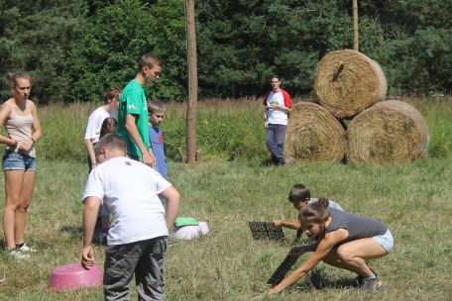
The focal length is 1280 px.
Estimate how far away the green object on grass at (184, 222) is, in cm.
1378.2
